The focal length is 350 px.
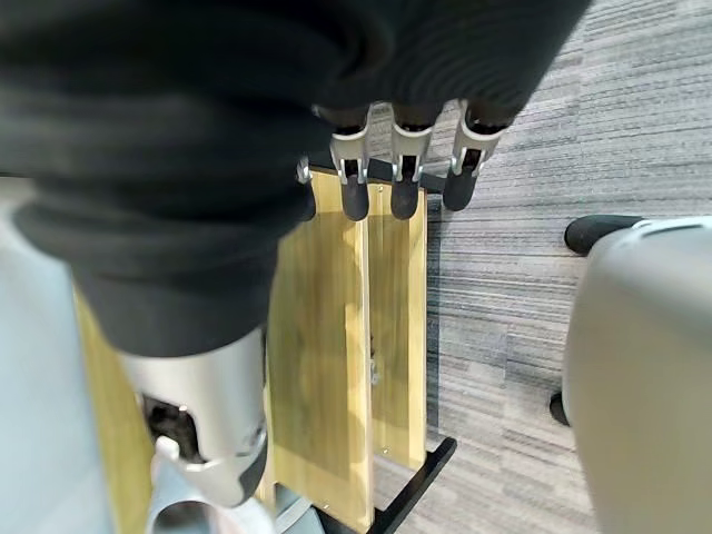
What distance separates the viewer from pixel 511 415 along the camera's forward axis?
0.642 metres

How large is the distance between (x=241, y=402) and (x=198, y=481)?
21mm

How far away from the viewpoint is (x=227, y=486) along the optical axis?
70mm

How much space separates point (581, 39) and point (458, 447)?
741 mm

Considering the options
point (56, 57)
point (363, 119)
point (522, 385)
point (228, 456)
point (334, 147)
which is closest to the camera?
point (56, 57)

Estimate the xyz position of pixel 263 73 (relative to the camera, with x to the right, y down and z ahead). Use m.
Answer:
(-0.011, -0.028, 0.045)

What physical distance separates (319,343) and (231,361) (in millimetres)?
482

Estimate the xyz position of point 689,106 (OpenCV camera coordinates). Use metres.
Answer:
(0.457, -0.238, 0.445)

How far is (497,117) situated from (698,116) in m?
0.568

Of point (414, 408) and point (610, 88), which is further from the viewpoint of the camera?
point (414, 408)

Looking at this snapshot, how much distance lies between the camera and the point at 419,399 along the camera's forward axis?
0.649m

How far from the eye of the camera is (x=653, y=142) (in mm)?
473

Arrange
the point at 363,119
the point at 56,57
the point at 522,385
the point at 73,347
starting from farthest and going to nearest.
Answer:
the point at 522,385 → the point at 73,347 → the point at 363,119 → the point at 56,57

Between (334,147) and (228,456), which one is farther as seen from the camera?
(334,147)

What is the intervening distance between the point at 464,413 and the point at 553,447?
0.514ft

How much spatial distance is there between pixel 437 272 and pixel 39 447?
2.160 ft

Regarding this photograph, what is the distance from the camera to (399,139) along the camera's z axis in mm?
148

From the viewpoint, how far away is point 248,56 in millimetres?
42

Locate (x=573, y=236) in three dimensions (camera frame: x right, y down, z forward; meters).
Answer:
(0.351, -0.075, 0.528)

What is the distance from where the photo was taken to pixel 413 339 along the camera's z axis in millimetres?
641

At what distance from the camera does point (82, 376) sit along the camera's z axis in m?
0.419

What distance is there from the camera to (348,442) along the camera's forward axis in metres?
0.524

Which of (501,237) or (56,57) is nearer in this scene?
(56,57)
